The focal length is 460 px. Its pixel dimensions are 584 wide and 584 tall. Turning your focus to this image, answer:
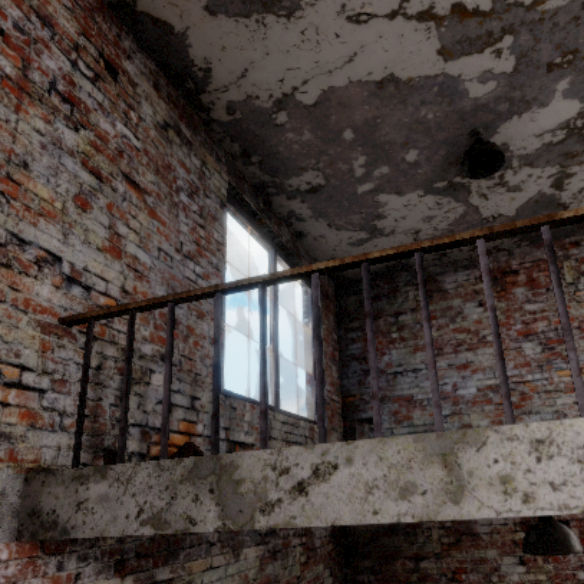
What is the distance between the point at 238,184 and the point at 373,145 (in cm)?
146

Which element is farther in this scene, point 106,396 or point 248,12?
point 248,12

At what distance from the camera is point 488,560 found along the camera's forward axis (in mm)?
5000

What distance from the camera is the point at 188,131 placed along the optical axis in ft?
14.5

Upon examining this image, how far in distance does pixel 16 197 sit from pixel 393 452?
2.30 m

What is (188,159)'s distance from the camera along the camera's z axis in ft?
14.1

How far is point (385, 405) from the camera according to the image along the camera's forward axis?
6.60m

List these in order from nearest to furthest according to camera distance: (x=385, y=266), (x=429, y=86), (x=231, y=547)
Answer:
1. (x=231, y=547)
2. (x=429, y=86)
3. (x=385, y=266)

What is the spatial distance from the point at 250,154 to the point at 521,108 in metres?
2.69

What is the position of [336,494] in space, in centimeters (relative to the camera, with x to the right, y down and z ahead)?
(17, 76, 162)

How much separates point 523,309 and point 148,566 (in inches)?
225

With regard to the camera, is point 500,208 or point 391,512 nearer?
point 391,512

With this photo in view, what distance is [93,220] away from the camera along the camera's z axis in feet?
10.2

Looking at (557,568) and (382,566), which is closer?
(557,568)

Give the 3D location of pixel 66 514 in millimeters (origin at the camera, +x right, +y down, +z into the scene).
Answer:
(-994, 1005, 2076)

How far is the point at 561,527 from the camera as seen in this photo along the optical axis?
117 inches

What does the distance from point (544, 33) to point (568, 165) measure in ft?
6.08

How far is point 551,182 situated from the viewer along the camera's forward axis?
17.5 feet

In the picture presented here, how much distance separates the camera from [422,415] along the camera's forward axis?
20.7ft

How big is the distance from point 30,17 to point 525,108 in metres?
3.92

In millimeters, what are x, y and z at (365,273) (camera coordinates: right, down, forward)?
(334, -72, 2035)

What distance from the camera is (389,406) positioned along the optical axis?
6562mm

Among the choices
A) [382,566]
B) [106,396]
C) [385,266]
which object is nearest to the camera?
[106,396]
